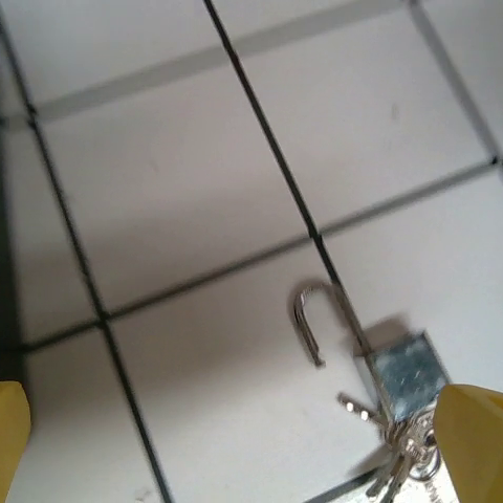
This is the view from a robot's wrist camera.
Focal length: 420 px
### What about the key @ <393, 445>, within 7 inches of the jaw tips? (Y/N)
Y

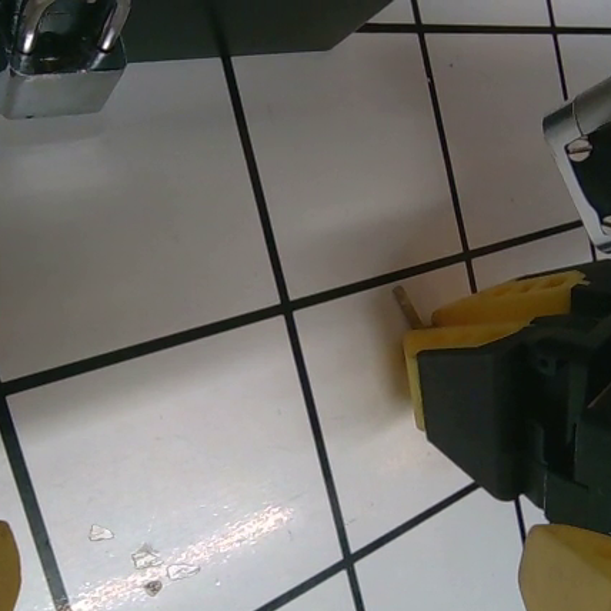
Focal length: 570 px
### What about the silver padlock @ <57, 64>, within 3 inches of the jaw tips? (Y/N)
N

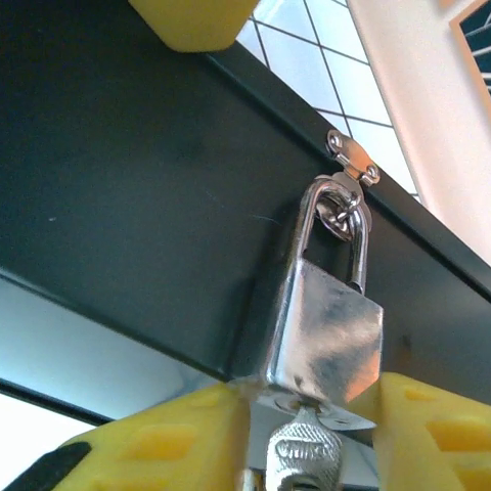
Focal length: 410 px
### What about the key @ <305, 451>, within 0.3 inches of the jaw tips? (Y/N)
N

